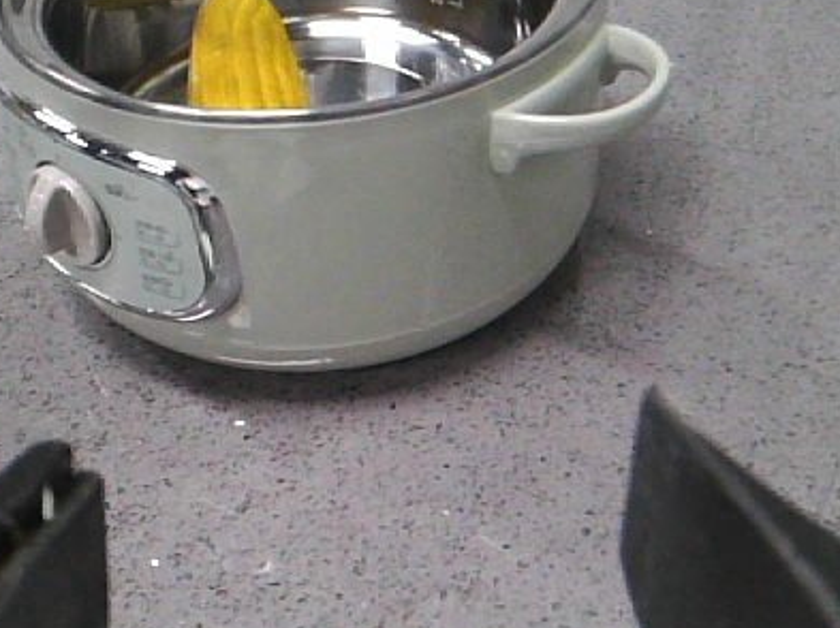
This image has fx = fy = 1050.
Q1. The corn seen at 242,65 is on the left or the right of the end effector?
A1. left

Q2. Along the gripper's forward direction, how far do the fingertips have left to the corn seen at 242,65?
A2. around 13.1 inches

